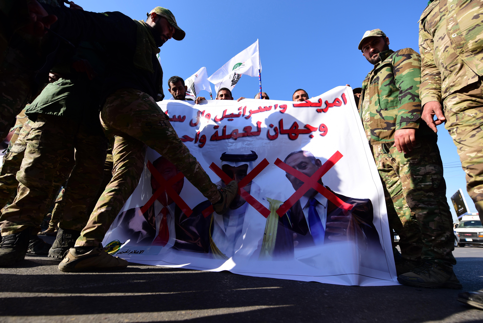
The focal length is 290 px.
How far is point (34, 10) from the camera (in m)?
1.063
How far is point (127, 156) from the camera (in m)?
1.572
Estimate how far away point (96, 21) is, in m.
1.328
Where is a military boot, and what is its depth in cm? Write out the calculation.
Position in the image: (90, 260)
Endpoints: (62, 260), (127, 260)
Span in pixels = 127 − 62 = 65 px
Physical span ≈ 29.3 cm
Depth = focal length × physical span ÷ span in pixels = 290 × 29.3 ÷ 65 = 130.7 cm
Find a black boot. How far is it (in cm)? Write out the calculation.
Position in the image: (63, 243)
Endpoints: (51, 257), (74, 230)
Span in pixels = √((74 − 51)² + (257 − 230)²) = 35 px
Physical span ≈ 20.7 cm
Depth = focal length × physical span ÷ span in pixels = 290 × 20.7 ÷ 35 = 171.5 cm
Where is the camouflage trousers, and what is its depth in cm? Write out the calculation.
Position in the image: (129, 155)
Endpoints: (95, 245), (156, 104)
Span in pixels = √((156 − 95)² + (245 − 104)²) = 154 px
Physical span ≈ 77.9 cm
Depth = focal length × physical span ÷ span in pixels = 290 × 77.9 ÷ 154 = 146.7 cm
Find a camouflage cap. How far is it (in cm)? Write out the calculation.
Position in the image: (170, 20)
Endpoints: (156, 7), (184, 37)
Span in pixels = √((184 − 156)² + (37 − 7)²) = 41 px
Physical span ≈ 23.8 cm
Depth = focal length × physical span ÷ span in pixels = 290 × 23.8 ÷ 41 = 168.3 cm
